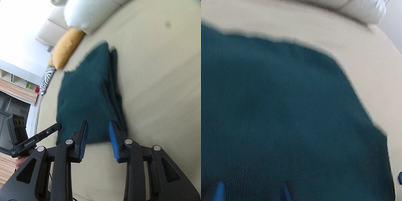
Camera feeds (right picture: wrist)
- what depth is the dark teal knitted garment @ (250, 99) at
[millimeters] Digits only.
= 177
- What's the range from the camera to the surface at (306, 130)? [millimeters] Digits only.
= 195
- How far off is the surface at (239, 95) from whoever took this picture? [millimeters] Digits only.
= 173
- So how far is the surface at (306, 130) from the dark teal knitted garment @ (250, 99)? [millimeters] Digits only.
= 60
